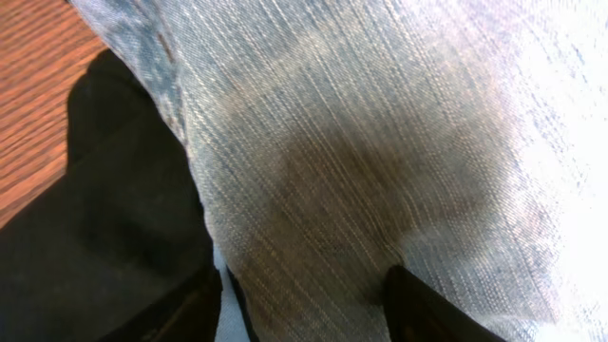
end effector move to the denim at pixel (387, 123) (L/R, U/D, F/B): right by 0.02 m, up by 0.05 m, forward by 0.01 m
